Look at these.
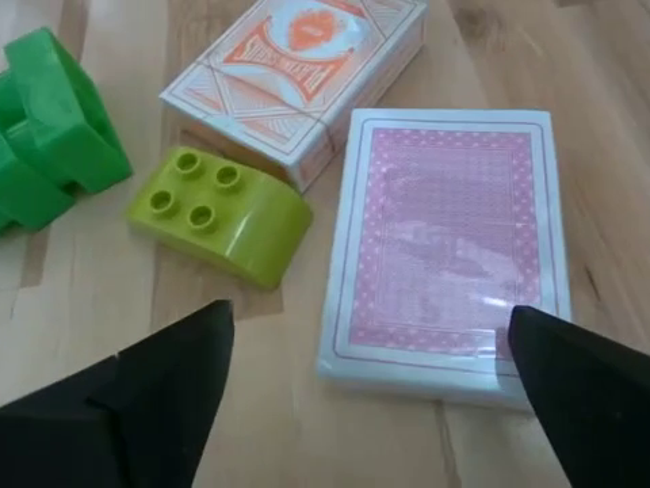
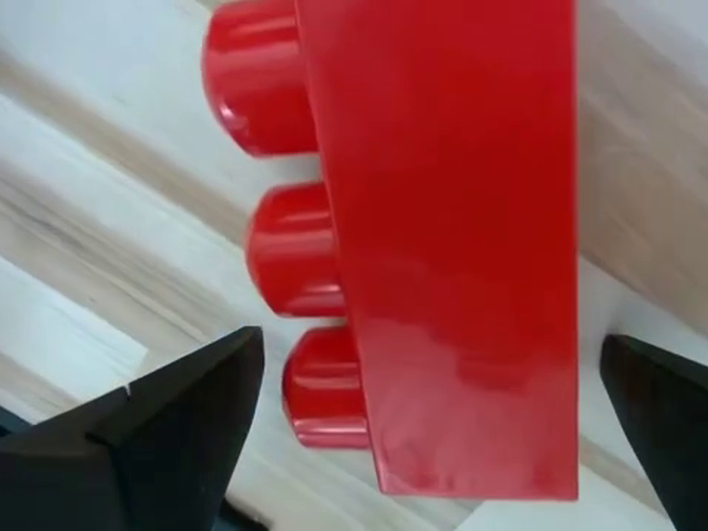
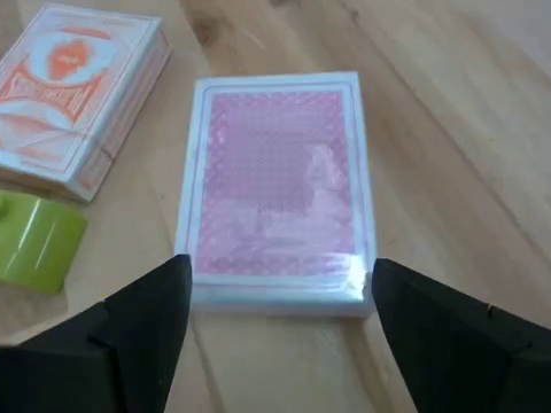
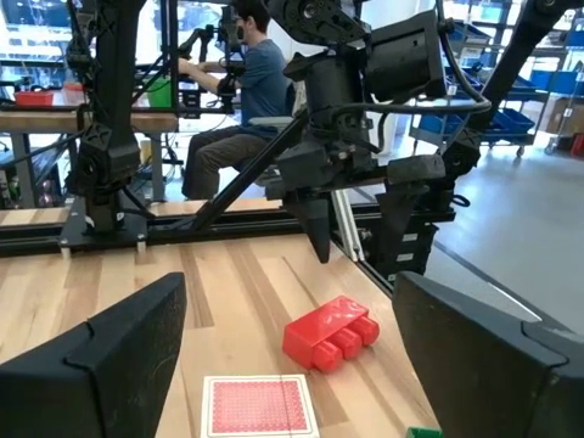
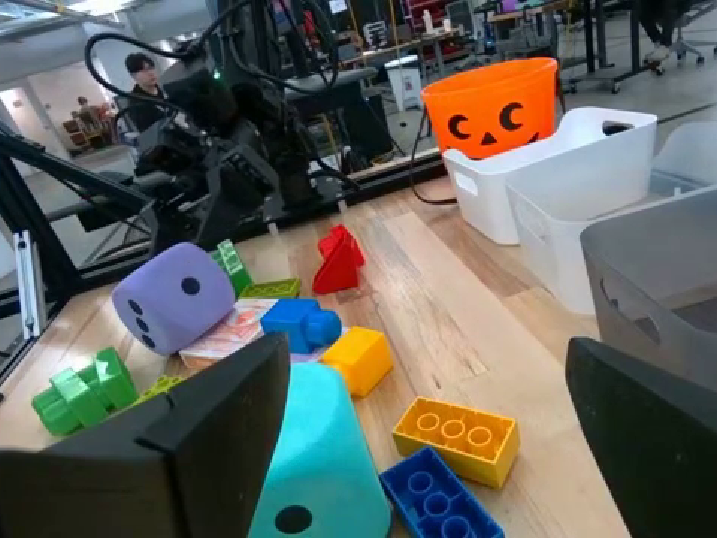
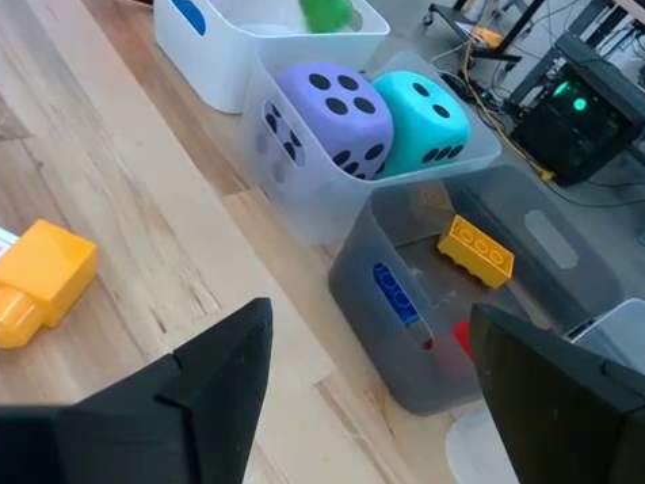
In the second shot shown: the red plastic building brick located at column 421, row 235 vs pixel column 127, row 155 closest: The red plastic building brick located at column 421, row 235.
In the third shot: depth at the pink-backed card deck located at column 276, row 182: 13.1 centimeters.
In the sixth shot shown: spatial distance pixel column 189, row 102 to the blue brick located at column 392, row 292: 24.3 centimeters.
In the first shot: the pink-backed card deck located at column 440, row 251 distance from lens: 12.5 centimeters.
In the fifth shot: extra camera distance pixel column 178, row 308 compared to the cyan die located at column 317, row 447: 24.0 centimeters.
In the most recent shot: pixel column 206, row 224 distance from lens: 30.8 centimeters.
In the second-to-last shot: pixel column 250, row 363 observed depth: 8.9 centimeters.
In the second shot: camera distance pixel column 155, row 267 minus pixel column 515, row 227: 5.2 centimeters.
